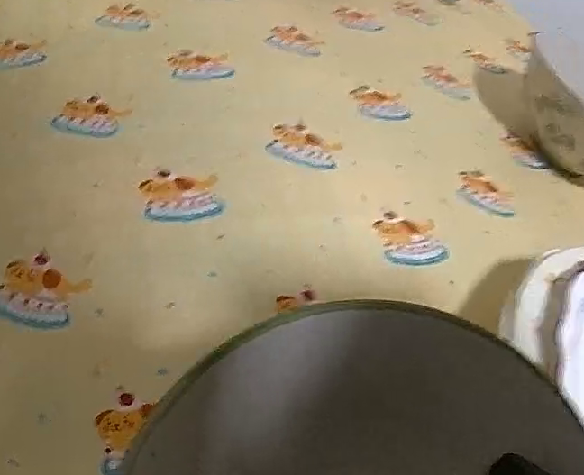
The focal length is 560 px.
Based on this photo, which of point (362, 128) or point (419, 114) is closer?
point (362, 128)

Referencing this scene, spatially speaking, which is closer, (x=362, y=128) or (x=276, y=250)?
(x=276, y=250)

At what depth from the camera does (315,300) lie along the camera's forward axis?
0.802 ft

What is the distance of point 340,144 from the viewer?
1.038 ft

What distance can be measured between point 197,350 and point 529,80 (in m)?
0.303

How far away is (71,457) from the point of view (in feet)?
0.561

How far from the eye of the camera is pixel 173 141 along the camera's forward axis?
0.284 m

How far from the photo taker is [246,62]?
34.9cm

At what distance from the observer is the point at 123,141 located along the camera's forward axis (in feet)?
0.906

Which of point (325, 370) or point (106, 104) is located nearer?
point (325, 370)

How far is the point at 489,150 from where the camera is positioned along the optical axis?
36.4cm

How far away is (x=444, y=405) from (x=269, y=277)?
13.2cm

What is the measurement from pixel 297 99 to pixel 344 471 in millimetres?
256

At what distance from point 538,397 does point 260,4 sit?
37.6 centimetres

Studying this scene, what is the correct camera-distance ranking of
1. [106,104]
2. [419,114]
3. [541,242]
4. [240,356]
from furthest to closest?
[419,114] > [541,242] > [106,104] > [240,356]

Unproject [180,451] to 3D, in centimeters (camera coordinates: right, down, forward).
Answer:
(-2.1, 4.1, 9.8)

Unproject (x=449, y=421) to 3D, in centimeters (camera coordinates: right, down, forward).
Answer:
(3.8, 4.0, 12.1)

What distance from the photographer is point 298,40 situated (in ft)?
1.265

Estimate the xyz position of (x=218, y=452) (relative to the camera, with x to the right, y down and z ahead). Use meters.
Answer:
(-0.014, 0.043, 0.105)

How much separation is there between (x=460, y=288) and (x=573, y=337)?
73 mm

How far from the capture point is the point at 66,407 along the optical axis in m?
0.182

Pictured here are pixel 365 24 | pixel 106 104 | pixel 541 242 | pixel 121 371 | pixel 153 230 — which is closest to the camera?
pixel 121 371

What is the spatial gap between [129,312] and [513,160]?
28.1 cm
